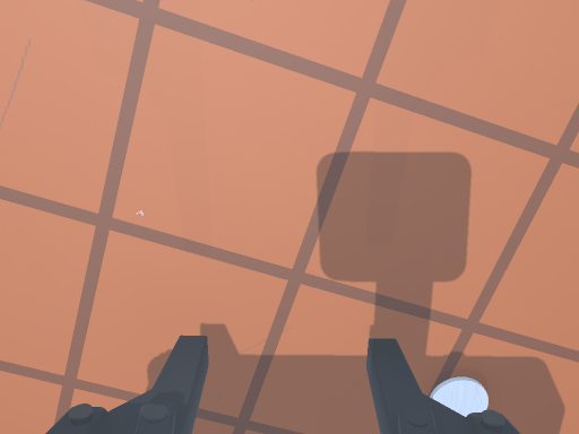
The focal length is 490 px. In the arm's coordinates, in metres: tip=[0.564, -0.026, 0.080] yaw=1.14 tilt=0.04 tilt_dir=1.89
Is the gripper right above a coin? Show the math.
Coin: pixel (461, 396)
Spot straight below the gripper: (286, 320)
Offset right in the picture ≈ 0.055 m
Offset up in the picture ≈ -0.026 m
Picture right, in the arm's axes = (cos(yaw), sin(yaw)) = (cos(1.14), sin(1.14)) = (0.418, 0.909)
Picture up, in the arm's axes = (-sin(yaw), cos(yaw)) = (-0.909, 0.418)
Move = offset right · picture right + offset up · picture up = 0.055 · (0.418, 0.909) + (-0.026) · (-0.909, 0.418) = (0.047, 0.039) m
Goal = tip + move = (0.564, -0.026) + (0.047, 0.039) = (0.611, 0.013) m
Distance to move = √(0.047² + 0.039²) = 0.061 m
Lined up (within 0.02 m)? 0.061 ≥ 0.02, so no
